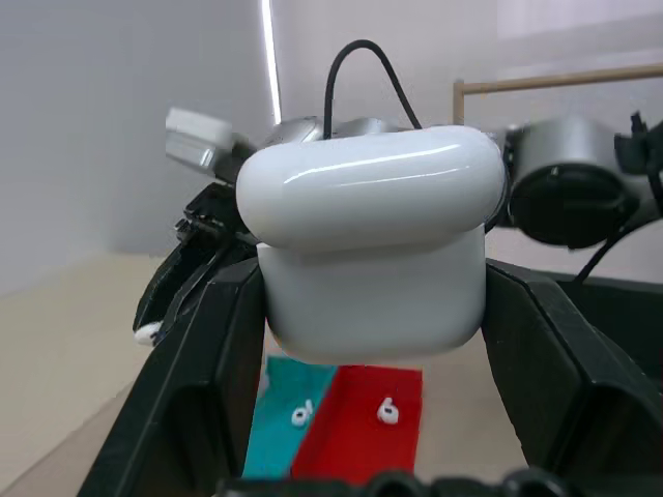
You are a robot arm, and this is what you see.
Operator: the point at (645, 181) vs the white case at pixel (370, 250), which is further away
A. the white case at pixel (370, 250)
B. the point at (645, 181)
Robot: B.
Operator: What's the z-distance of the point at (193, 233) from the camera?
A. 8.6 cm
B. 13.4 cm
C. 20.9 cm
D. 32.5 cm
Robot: C.
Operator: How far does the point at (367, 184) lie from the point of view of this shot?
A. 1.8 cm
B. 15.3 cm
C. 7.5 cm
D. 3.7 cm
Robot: C.
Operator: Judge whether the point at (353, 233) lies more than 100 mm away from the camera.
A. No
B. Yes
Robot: A.
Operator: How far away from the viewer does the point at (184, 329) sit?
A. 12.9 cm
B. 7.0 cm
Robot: B.
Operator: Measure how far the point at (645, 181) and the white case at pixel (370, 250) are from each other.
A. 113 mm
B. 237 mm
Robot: B.
